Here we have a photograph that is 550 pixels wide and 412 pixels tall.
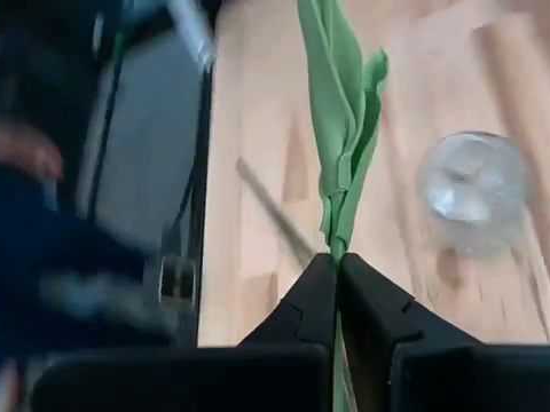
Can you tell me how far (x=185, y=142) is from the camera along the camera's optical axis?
0.498 metres

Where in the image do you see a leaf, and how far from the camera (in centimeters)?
(335, 243), 10.5 centimeters

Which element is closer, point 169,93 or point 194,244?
point 194,244

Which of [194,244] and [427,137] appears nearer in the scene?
[427,137]

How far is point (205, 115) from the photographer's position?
499 millimetres

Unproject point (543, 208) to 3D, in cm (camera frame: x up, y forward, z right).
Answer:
(-0.2, 25.8, 19.9)

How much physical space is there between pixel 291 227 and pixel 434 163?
17.7cm

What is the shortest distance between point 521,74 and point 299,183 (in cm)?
22.2

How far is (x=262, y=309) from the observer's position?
1.161ft

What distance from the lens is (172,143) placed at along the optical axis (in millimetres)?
511

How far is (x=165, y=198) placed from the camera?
473 mm

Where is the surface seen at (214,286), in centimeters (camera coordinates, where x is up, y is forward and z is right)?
(-8.4, 39.3, -6.2)

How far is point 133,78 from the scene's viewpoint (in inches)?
24.58

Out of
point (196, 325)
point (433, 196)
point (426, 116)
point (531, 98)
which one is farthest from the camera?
point (196, 325)

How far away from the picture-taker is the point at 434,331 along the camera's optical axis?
2.36 inches

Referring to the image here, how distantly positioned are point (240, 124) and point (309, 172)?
129mm

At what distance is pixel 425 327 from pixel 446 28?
1.253 ft

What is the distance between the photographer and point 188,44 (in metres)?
0.577
